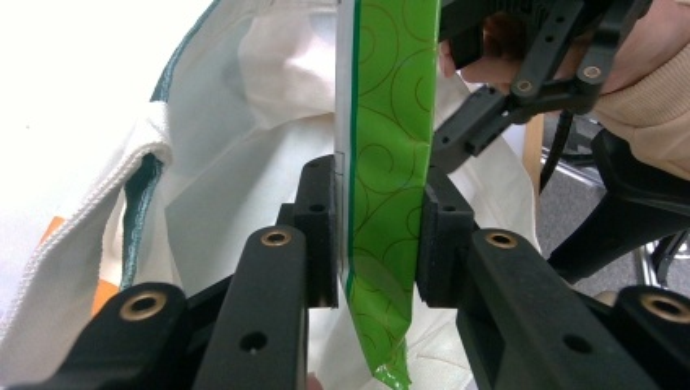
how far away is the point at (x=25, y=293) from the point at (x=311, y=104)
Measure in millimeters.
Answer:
219
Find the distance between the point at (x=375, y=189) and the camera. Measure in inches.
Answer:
4
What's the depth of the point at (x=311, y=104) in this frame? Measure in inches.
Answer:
11
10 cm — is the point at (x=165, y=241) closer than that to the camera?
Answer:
no
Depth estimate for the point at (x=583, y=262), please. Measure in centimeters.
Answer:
48
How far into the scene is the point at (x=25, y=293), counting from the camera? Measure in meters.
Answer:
0.10
